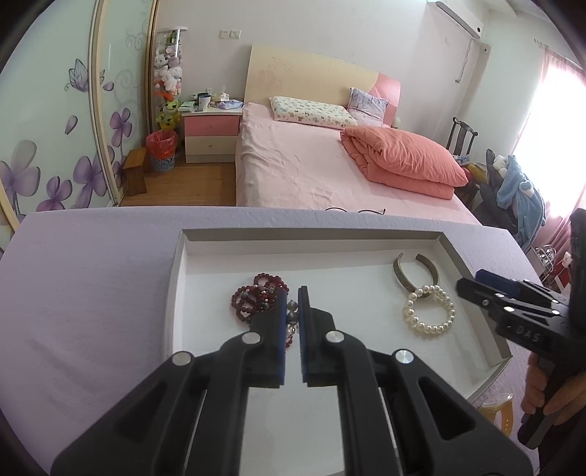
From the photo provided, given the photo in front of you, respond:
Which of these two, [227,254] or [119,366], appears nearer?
[119,366]

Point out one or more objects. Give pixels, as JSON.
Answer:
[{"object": "yellow band", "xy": [505, 412]}, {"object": "bunched dark red bead strand", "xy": [256, 294]}]

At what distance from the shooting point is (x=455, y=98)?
1841 mm

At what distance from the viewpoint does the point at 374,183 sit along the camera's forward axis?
1.07m

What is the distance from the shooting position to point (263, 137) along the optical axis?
1.18 m

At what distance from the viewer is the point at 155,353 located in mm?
133

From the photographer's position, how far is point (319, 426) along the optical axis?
0.389 ft

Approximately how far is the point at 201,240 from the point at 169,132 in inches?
70.25

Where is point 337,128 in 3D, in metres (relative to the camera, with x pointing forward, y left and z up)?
(1.530, -0.343, 0.833)

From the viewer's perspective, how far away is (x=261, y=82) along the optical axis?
5.013ft

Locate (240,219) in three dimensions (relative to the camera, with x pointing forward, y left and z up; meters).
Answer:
(0.250, 0.059, 0.022)

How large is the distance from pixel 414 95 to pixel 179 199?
2.51 metres

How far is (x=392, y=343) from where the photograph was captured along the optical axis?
175mm

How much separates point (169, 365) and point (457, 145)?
2795mm

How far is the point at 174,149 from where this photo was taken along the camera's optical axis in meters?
1.50

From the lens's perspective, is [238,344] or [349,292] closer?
[238,344]

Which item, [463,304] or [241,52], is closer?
[463,304]

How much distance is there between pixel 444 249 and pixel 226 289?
28.1cm
